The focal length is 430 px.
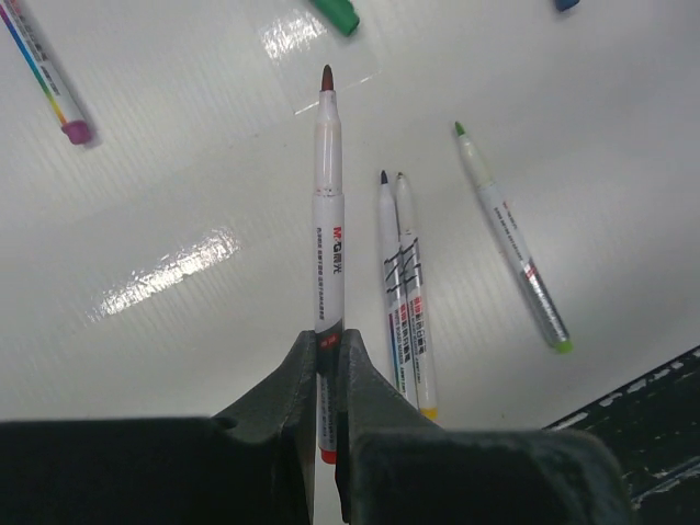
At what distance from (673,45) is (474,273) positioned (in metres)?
0.158

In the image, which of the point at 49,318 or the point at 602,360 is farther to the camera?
the point at 602,360

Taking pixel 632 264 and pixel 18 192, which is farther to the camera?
pixel 632 264

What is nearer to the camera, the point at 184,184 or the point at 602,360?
the point at 184,184

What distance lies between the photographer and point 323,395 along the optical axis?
0.122 metres

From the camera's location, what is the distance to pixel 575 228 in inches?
8.95

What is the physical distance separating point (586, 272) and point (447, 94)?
0.400 feet

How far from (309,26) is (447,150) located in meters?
0.090

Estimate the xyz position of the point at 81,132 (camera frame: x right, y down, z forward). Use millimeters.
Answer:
(-124, -60, 197)

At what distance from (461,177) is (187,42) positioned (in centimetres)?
14.8

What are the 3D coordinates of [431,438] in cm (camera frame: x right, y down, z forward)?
(0.7, 1.4, 3.4)

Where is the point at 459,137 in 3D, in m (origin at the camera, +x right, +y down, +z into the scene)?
(0.055, -0.063, 0.215)

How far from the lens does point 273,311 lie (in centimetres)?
21.9

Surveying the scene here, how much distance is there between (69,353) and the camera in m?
0.213

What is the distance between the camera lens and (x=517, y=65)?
215 millimetres

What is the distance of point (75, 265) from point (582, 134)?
0.875 feet

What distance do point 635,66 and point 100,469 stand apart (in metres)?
0.279

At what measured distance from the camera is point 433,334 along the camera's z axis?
228mm

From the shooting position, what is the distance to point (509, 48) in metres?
0.214

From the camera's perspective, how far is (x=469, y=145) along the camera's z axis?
0.701 ft

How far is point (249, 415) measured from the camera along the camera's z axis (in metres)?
0.076
